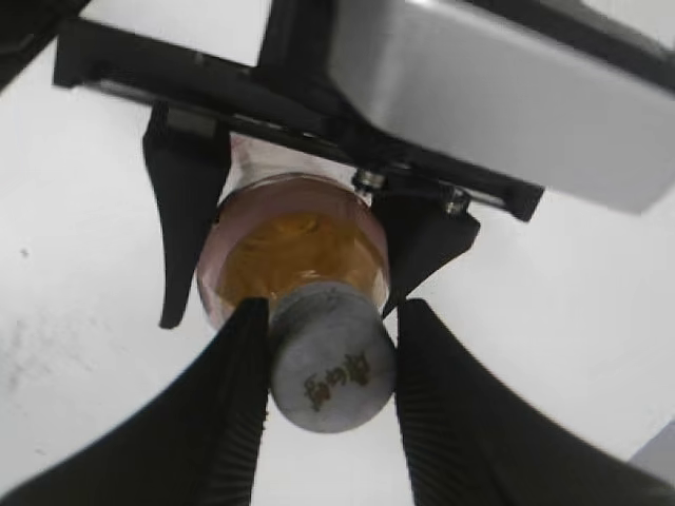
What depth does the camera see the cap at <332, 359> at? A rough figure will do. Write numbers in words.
eleven centimetres

